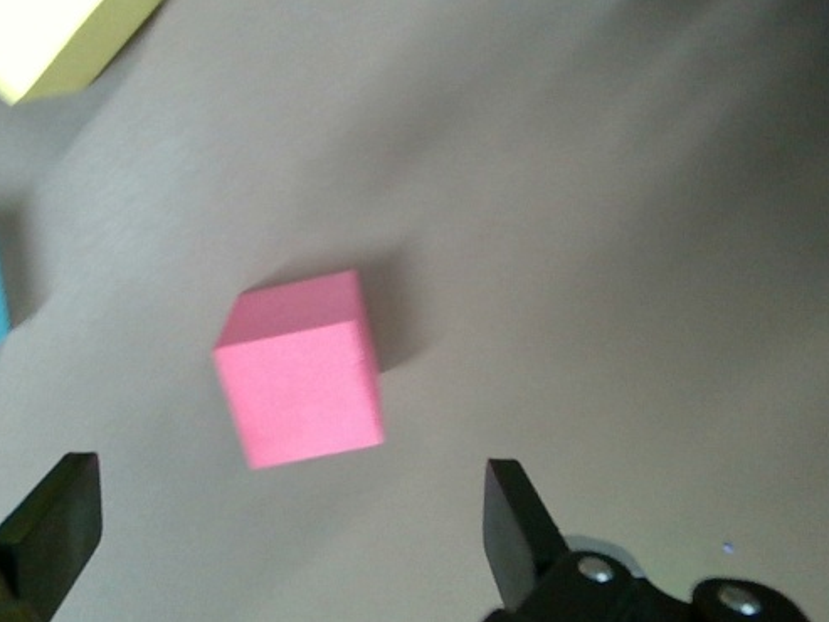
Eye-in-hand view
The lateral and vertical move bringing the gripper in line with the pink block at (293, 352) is 0.01 meters to the left and 0.01 meters up.
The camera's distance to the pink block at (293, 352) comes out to 0.27 meters.
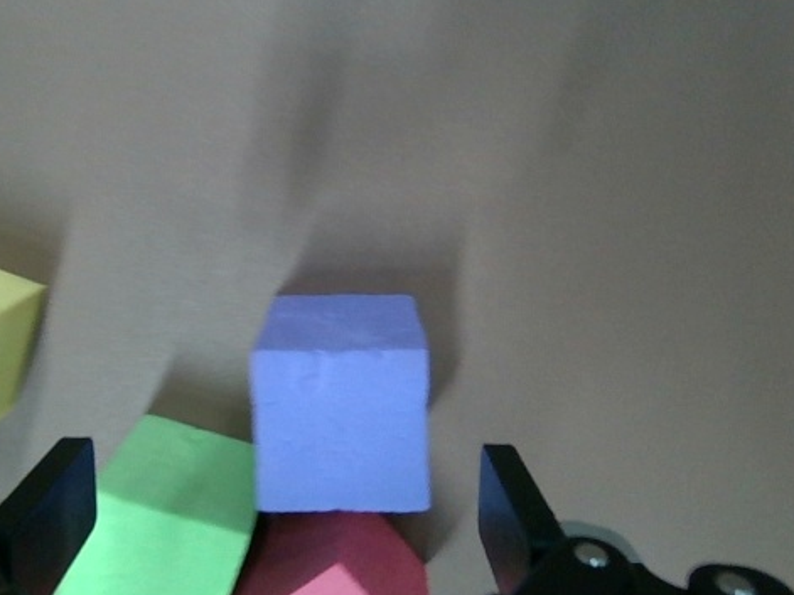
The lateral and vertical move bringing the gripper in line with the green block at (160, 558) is 0.05 meters to the left and 0.06 meters down.
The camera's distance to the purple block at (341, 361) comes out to 0.22 meters.
